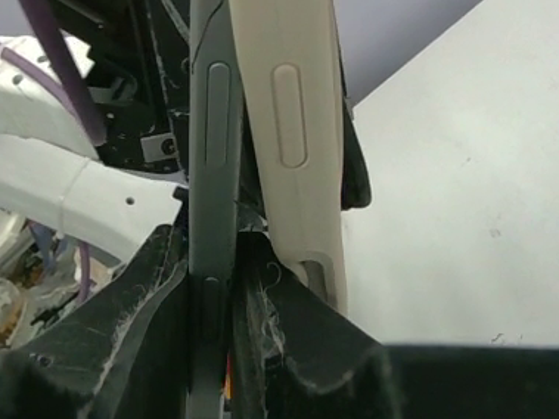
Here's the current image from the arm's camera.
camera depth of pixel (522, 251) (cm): 45
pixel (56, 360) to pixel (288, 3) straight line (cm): 5
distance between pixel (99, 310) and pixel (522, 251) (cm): 40
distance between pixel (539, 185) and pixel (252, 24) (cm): 43
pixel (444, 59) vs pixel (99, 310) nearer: pixel (99, 310)
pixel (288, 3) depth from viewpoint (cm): 8
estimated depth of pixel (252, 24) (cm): 8
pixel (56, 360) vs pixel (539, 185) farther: pixel (539, 185)
